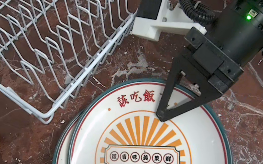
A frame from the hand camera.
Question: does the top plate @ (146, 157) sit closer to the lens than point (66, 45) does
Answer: Yes

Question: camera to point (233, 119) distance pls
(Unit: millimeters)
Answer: 376 millimeters

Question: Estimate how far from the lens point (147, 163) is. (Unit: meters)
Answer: 0.285 meters

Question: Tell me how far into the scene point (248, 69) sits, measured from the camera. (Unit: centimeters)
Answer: 43.4 centimeters

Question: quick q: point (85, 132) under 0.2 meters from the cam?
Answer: No

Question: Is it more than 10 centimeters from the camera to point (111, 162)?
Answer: Yes

